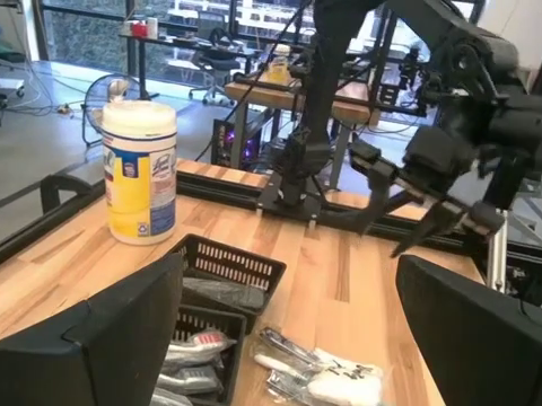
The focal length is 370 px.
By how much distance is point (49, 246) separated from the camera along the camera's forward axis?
0.560 meters

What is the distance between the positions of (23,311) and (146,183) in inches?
8.99

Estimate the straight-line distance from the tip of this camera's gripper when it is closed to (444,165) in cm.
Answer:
30.8

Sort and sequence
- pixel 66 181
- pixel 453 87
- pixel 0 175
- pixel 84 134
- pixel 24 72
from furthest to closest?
pixel 24 72 > pixel 84 134 > pixel 0 175 > pixel 66 181 > pixel 453 87

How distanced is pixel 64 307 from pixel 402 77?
223.4cm

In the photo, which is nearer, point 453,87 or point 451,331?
point 451,331

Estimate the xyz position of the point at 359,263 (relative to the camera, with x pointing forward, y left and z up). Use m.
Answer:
(0.637, -0.154, -0.105)

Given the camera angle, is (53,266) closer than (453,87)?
No

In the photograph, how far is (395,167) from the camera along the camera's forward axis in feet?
1.395

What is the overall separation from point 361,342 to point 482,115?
0.308 m

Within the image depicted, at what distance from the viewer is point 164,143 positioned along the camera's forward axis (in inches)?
21.14

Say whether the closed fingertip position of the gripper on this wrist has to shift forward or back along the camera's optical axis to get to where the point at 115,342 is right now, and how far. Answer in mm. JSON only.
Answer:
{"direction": "back", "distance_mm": 44}

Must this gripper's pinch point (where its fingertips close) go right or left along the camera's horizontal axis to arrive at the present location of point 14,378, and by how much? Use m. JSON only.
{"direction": "left", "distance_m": 0.038}

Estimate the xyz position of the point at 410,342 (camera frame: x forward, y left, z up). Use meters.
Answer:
(0.486, -0.185, -0.185)

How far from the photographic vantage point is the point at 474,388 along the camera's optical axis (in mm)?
75

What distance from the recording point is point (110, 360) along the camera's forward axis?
63mm

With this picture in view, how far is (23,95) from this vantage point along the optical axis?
159.21 inches

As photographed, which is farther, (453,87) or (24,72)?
(24,72)

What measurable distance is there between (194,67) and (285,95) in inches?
117.42

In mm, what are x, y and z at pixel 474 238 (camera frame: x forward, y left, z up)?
(689, -382, -67)

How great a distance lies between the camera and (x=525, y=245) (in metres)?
0.731

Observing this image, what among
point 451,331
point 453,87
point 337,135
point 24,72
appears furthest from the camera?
point 24,72

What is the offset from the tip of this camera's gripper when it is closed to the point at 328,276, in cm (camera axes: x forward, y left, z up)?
(48.1, -8.4, -9.9)

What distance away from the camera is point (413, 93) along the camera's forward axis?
2107mm

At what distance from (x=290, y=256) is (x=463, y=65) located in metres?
0.373

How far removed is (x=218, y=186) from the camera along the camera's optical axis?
802 mm

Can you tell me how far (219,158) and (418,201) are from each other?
2200 millimetres
